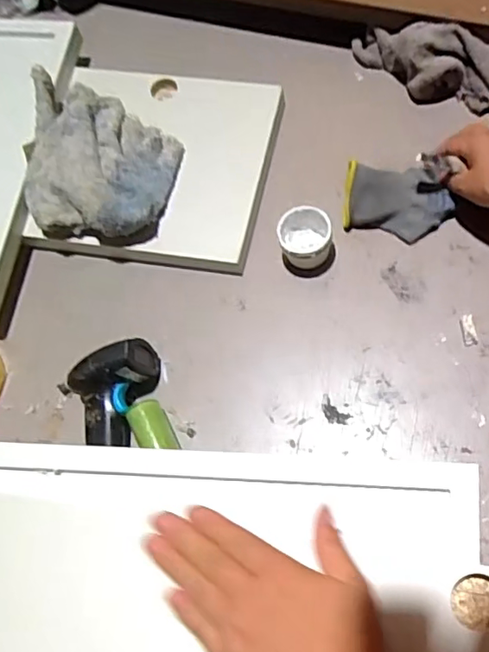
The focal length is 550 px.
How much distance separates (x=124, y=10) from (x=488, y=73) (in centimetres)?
48.1

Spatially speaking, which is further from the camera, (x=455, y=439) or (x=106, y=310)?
(x=106, y=310)

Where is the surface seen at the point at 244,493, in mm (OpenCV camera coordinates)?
(-1, 130, 411)

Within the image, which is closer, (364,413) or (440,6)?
(364,413)

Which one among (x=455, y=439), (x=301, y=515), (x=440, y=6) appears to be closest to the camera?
(x=301, y=515)

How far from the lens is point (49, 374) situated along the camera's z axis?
64.1cm

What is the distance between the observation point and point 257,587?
0.303 meters

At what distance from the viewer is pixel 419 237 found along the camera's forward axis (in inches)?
24.73

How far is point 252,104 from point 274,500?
51.3 centimetres

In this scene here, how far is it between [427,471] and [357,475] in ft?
0.173

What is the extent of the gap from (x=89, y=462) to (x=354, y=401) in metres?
0.269

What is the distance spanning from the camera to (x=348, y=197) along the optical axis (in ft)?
2.071

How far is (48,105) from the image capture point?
72.0cm

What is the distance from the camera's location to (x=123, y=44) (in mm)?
819

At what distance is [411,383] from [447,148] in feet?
0.848

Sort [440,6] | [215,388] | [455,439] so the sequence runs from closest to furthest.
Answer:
[455,439] → [215,388] → [440,6]

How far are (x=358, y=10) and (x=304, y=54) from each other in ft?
0.283

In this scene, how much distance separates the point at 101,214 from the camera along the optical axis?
0.634 metres

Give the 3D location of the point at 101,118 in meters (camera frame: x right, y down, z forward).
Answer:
(-0.160, -0.231, 0.720)

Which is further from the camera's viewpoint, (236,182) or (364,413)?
(236,182)

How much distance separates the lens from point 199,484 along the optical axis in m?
0.420

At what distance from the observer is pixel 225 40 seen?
2.641 feet

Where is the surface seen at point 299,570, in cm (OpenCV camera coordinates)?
(3.2, 14.6, 30.6)
